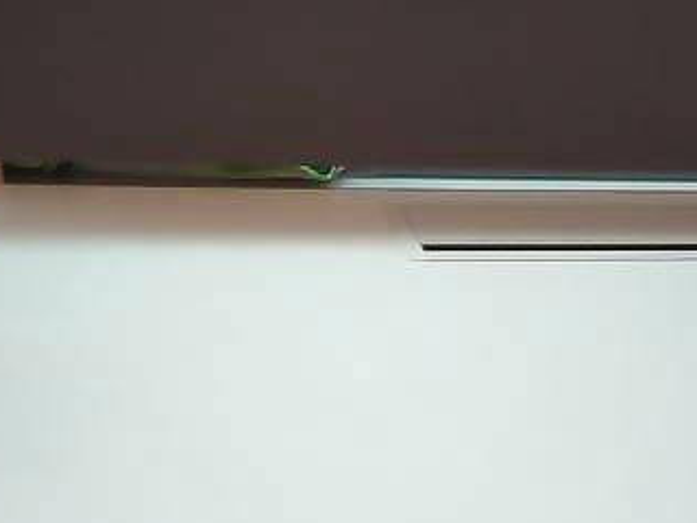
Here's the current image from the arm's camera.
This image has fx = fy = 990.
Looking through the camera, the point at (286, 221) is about 0.74 m away.
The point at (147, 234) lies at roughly 0.70 m from the camera.
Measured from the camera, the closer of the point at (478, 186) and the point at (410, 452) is the point at (410, 452).
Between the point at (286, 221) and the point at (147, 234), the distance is 0.10 m.
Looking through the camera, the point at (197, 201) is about 0.76 m away.
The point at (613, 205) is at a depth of 0.81 m.
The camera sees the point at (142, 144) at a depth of 0.76 m.
